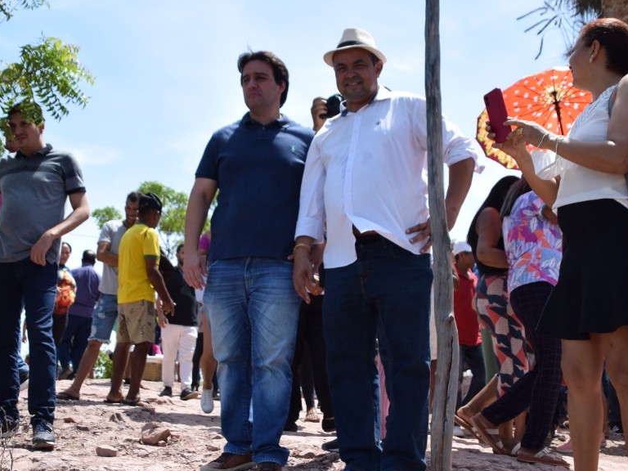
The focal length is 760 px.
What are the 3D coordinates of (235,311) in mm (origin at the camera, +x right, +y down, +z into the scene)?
(-420, 407, 4131)

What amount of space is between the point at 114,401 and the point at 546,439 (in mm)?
4058

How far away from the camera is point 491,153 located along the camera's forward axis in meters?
5.60

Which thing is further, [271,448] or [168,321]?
[168,321]

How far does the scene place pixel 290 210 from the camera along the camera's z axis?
421 centimetres

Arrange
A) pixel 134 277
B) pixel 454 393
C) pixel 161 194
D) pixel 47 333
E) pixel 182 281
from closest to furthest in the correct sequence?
pixel 454 393
pixel 47 333
pixel 134 277
pixel 182 281
pixel 161 194

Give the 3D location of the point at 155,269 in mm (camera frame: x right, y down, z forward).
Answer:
(-1484, 319, 7209)

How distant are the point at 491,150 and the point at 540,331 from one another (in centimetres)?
275

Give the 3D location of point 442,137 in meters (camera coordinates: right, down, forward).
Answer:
(0.59, -0.45, 3.49)

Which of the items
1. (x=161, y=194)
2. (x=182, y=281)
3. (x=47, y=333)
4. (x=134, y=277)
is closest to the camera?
(x=47, y=333)

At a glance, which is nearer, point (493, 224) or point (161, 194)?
point (493, 224)

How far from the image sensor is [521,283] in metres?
4.83

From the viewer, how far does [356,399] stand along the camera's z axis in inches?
146

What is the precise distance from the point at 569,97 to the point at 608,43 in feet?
7.48

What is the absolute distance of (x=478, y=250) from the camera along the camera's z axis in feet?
18.0

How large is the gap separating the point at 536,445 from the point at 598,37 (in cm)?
257

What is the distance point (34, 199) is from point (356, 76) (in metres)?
2.41

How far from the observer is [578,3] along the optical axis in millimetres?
15017

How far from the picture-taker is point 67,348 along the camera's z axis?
440 inches

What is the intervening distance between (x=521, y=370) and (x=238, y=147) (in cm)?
248

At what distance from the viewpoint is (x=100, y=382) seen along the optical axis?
11.3 metres

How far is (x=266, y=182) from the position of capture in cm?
423

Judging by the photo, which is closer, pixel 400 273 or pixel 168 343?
pixel 400 273
